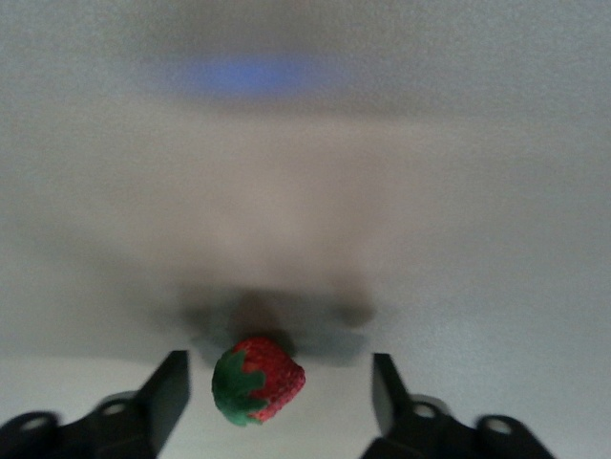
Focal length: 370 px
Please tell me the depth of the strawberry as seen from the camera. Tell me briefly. About 13.3 cm.
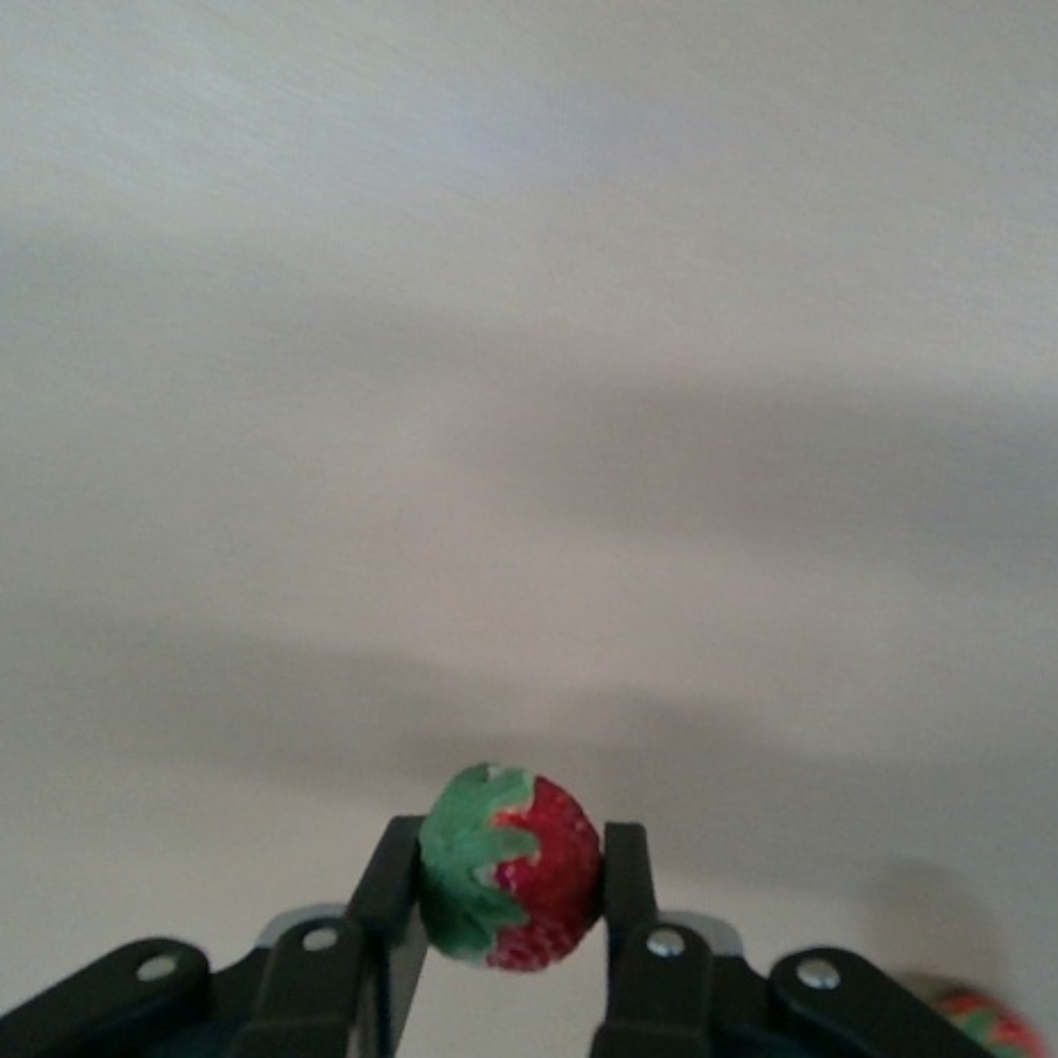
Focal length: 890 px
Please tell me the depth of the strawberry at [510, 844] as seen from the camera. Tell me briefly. About 13.3 cm.
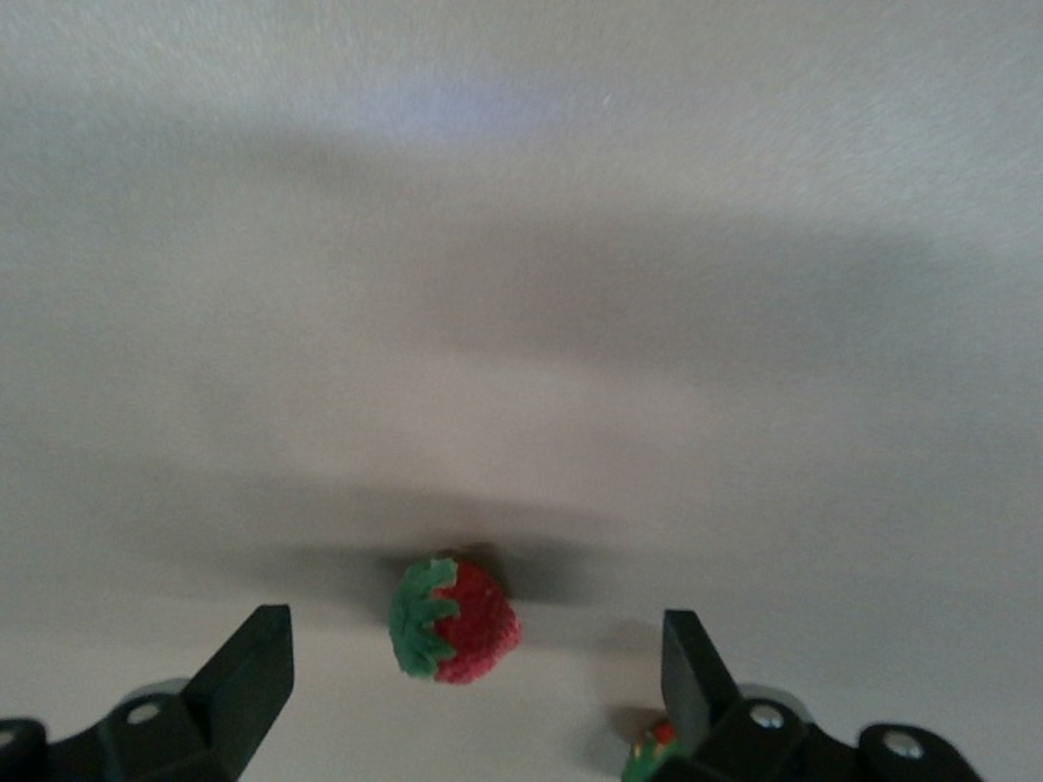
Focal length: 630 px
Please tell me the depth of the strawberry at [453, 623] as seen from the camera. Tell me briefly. About 15.4 cm.
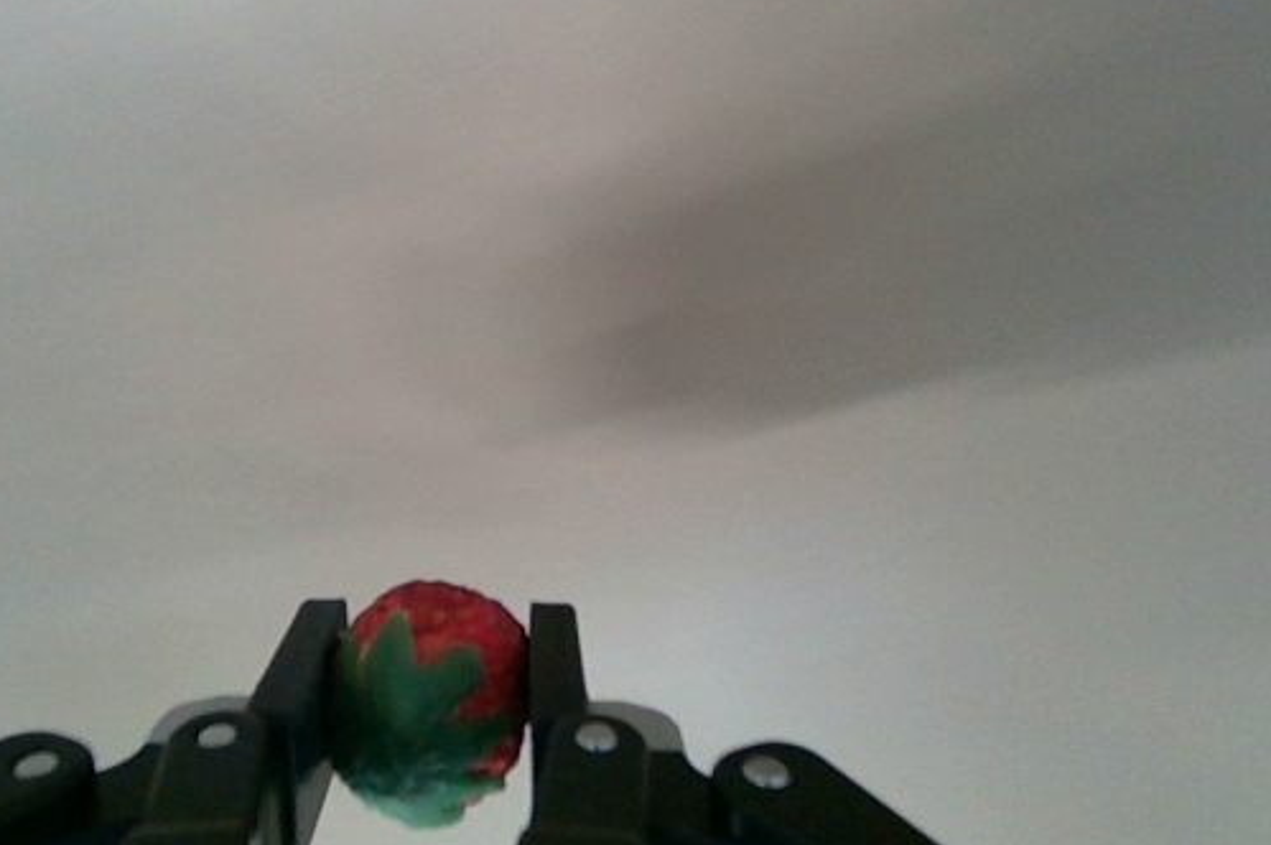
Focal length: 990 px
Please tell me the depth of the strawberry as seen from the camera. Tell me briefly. About 12.9 cm.
